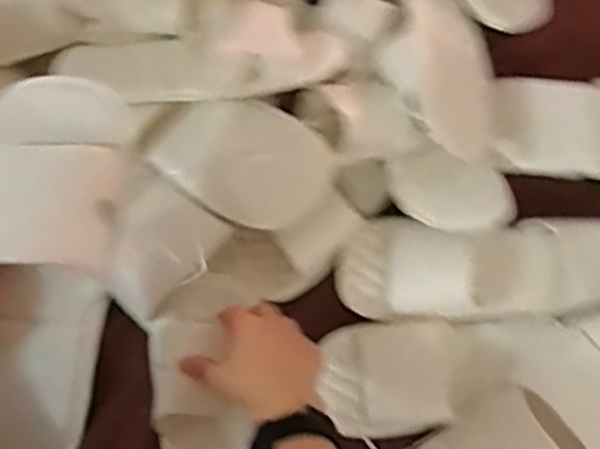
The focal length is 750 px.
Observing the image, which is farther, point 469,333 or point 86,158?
point 469,333

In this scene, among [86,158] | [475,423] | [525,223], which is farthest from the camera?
[525,223]

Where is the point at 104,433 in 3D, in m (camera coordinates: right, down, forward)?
(-0.192, 0.205, 0.715)

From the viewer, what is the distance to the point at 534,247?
0.743m

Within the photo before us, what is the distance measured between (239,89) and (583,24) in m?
0.559

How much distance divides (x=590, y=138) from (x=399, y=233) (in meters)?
0.207

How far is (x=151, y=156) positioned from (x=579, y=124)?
1.376ft

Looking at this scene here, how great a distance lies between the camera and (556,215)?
75.9 centimetres

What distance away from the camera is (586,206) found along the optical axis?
0.761 metres

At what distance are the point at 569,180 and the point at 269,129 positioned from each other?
1.008 ft

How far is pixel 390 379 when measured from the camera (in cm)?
71.4

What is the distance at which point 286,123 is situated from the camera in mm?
695

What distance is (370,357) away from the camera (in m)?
0.719

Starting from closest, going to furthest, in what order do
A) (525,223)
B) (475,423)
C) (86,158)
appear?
1. (86,158)
2. (475,423)
3. (525,223)

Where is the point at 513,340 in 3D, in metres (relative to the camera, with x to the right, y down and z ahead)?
(0.199, 0.109, 0.711)

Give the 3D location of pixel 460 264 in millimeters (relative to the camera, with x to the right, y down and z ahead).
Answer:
(149, 38, 708)

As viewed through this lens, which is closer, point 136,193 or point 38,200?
point 38,200

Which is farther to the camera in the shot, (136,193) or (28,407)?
(136,193)

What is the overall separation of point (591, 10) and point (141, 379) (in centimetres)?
74.8

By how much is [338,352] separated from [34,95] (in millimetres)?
364

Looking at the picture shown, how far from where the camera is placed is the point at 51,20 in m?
0.717

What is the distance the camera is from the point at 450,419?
0.695m

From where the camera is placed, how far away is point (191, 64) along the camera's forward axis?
2.290ft
